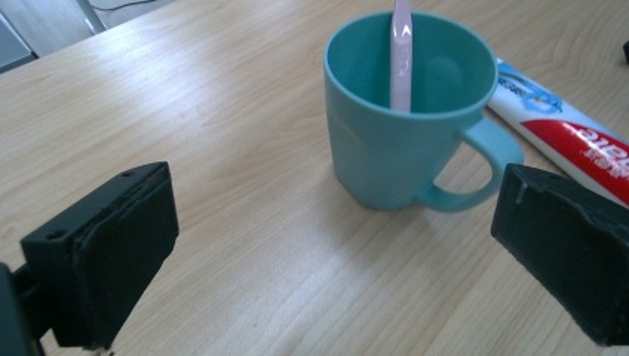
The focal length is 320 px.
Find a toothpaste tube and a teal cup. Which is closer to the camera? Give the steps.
Toothpaste tube: pixel (588, 152), depth ≈ 21.8 cm
Teal cup: pixel (393, 146), depth ≈ 15.9 cm
Compare the depths: 15.9 < 21.8
Answer: teal cup
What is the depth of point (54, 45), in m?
1.38
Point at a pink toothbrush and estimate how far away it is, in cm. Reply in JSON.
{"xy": [402, 21], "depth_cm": 18.1}
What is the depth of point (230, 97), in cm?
29.8
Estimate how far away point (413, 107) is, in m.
0.23
